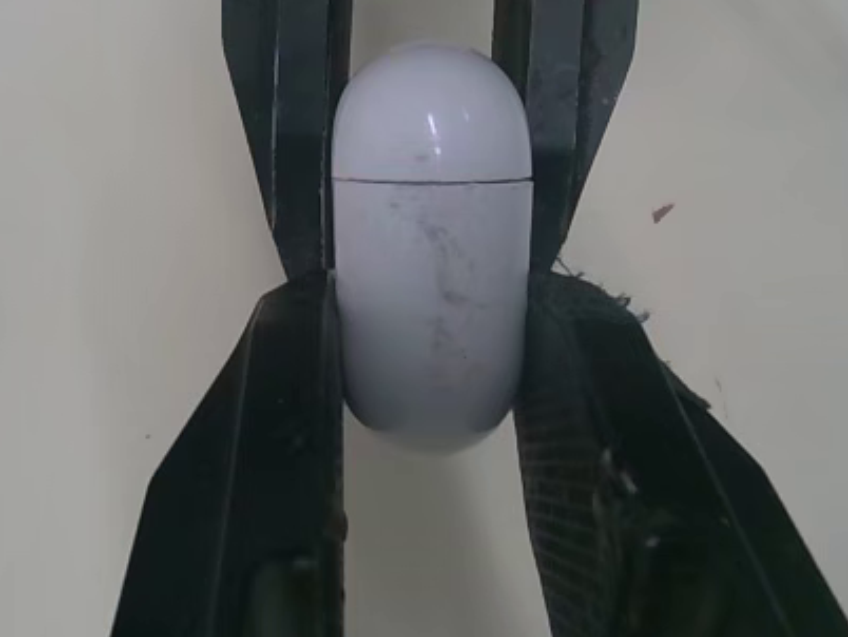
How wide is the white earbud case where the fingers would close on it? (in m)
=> 0.020 m
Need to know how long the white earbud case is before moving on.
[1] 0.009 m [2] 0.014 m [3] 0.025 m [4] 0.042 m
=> 4
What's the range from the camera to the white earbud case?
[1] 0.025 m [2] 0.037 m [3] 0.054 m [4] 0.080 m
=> 4
